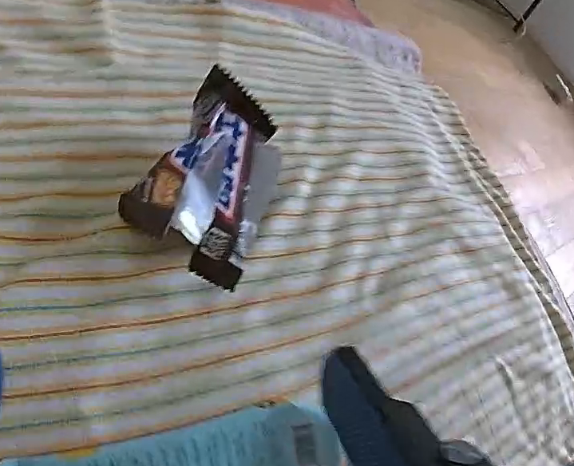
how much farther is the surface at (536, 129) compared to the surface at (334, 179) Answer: Just about 130.1 cm.
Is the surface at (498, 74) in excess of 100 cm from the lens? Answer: Yes.
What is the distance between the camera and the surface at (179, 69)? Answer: 22.0 cm.
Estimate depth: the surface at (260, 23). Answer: It's about 27.9 cm away.
